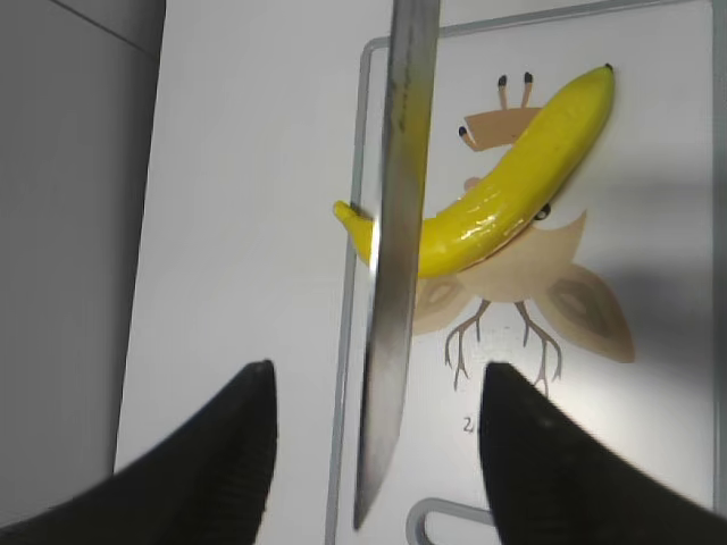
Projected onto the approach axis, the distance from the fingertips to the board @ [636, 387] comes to 15.0cm.
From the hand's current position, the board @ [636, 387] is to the right.
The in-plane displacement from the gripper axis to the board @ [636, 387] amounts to 13.9cm right and 9.5cm down.
